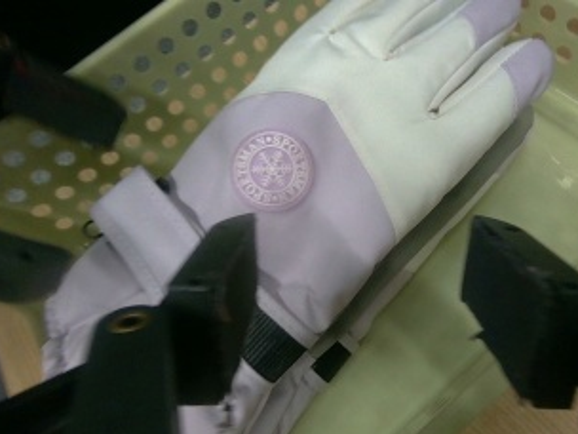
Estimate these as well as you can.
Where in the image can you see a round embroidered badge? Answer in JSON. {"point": [272, 170]}
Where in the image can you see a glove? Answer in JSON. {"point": [318, 179]}
